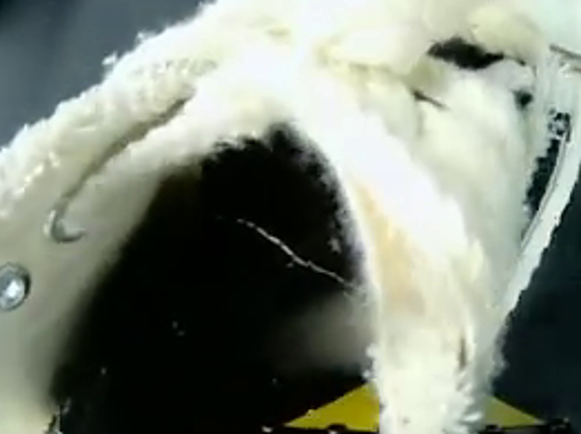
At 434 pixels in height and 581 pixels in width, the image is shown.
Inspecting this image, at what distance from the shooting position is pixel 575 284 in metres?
0.112

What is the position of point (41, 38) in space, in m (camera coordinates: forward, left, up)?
(0.187, 0.124, 0.080)

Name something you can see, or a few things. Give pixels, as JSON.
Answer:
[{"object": "shoe", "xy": [238, 288]}]

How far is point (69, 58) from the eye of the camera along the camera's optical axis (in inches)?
7.03

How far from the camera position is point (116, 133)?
0.079m

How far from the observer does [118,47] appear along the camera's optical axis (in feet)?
0.553

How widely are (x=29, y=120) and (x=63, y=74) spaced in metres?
0.027

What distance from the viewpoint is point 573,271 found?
0.113m

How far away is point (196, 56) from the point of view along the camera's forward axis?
7.9 centimetres

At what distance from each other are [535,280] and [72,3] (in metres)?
0.217

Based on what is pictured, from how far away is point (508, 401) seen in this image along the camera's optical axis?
117 mm

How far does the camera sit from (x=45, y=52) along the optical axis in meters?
0.185

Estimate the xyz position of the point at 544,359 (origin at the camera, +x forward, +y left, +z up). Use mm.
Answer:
(115, -71, -42)
